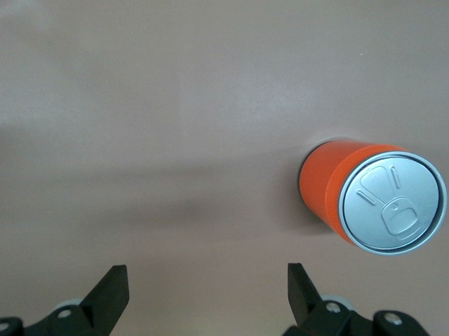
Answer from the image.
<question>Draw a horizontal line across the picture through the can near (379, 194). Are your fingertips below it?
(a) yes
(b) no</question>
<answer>a</answer>
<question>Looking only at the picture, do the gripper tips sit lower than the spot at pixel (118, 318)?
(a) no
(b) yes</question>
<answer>a</answer>
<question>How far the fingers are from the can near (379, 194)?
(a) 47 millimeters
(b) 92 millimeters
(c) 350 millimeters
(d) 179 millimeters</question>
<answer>c</answer>
